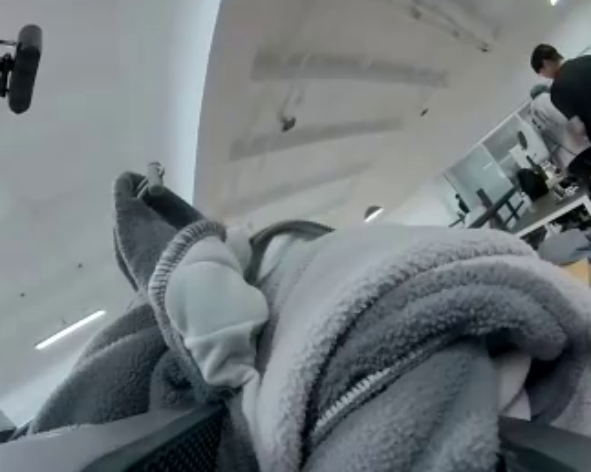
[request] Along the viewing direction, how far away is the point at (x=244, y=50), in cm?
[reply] About 102.4 cm
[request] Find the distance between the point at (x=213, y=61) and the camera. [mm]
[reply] About 989 mm
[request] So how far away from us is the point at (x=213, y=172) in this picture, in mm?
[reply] About 1636 mm
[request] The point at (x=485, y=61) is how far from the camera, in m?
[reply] About 4.584 m
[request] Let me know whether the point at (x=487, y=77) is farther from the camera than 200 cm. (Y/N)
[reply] Y
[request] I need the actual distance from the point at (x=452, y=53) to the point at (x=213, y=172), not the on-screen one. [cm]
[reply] About 506.9 cm
